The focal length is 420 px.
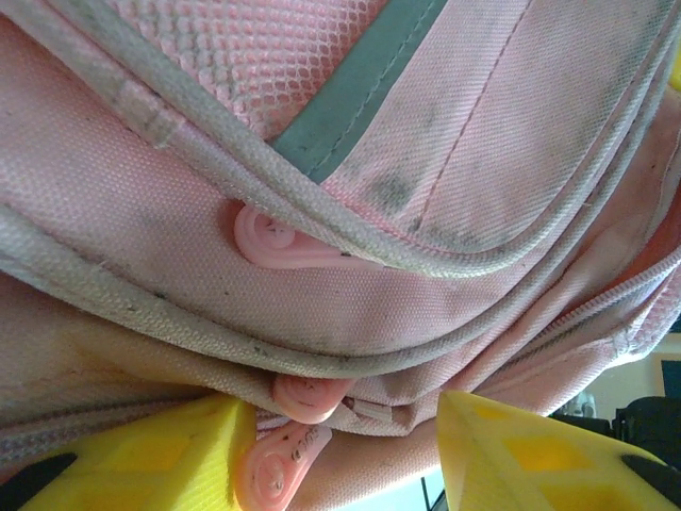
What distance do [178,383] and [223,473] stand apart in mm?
18

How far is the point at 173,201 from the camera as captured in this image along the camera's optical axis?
70mm

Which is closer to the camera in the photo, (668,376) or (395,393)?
(395,393)

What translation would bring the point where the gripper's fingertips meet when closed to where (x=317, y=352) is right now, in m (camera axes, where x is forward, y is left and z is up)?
(-0.011, 0.006, 0.016)

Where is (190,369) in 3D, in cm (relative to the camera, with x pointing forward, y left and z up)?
(7.5, 2.6, -2.0)

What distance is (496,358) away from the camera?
0.110 m

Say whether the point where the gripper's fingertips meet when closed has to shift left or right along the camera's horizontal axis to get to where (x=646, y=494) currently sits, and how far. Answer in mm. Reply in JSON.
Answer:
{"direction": "right", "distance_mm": 39}

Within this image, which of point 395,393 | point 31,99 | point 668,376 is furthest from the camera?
point 668,376

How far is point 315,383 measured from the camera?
0.273 ft

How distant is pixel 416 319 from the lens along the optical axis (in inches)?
3.53

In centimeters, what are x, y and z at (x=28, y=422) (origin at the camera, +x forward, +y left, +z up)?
(7.0, 5.2, -2.7)

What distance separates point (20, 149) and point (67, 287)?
0.020 m

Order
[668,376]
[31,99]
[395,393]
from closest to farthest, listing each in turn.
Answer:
1. [31,99]
2. [395,393]
3. [668,376]

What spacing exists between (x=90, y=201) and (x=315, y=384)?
51 millimetres

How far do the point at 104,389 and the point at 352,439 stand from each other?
55 mm

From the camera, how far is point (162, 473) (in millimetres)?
60

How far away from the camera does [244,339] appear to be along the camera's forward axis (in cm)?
7.6

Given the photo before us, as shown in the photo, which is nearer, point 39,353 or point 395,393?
point 39,353

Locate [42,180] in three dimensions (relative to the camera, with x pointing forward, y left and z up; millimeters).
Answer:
(60, 43, 11)

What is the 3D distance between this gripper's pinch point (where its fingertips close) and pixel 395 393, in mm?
12

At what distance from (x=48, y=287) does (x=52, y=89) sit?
29 millimetres

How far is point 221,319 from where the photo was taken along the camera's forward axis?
7.4 centimetres

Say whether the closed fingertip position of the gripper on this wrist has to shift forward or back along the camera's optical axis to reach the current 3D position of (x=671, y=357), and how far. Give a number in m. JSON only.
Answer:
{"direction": "forward", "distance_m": 0.537}

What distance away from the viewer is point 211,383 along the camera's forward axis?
7.7 cm

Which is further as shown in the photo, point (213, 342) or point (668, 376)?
point (668, 376)

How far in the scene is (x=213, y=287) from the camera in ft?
0.240

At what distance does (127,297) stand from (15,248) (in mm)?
16
